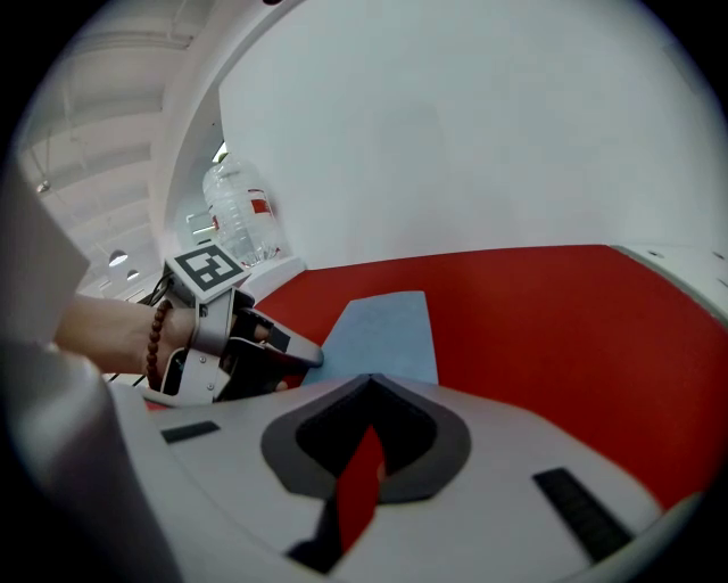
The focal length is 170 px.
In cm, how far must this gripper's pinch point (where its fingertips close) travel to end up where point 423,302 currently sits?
20.5

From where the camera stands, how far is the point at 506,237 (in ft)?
1.335

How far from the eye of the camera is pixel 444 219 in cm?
46.3

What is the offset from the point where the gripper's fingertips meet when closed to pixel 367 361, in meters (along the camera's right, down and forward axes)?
(0.008, 0.025, 0.072)

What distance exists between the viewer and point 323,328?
0.304 metres

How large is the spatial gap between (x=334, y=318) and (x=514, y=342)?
0.289 m

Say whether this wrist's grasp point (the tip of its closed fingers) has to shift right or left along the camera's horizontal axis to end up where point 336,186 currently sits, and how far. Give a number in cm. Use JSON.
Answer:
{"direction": "left", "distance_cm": 10.1}

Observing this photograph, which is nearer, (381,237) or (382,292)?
(382,292)

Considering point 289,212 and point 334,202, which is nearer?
point 334,202

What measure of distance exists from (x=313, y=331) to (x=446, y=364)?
226 mm

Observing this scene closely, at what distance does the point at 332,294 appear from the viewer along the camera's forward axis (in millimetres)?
441

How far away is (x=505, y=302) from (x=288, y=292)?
591 millimetres

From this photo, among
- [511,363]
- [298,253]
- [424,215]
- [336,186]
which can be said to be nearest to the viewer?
[511,363]

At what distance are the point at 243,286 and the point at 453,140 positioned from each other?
804mm

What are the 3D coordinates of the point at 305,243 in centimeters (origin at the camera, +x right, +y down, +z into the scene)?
(-26.7, -20.2, 71.1)

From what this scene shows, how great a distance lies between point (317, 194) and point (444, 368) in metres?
0.662

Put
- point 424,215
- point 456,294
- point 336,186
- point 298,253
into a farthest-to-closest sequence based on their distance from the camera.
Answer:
point 298,253 > point 336,186 > point 424,215 > point 456,294

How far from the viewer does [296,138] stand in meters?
0.504

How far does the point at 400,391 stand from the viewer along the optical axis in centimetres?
8.1

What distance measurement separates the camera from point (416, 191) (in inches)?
18.06

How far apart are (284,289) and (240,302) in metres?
0.478

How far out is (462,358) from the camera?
0.562ft

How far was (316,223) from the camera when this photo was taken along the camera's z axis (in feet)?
2.110

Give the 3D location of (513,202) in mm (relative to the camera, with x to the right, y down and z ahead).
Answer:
(404, -241, 358)

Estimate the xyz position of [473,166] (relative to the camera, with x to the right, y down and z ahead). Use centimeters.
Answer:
(28.9, -33.3, 36.4)

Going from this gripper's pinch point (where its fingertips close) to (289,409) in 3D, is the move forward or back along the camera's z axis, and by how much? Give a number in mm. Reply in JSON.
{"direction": "back", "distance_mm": 45}
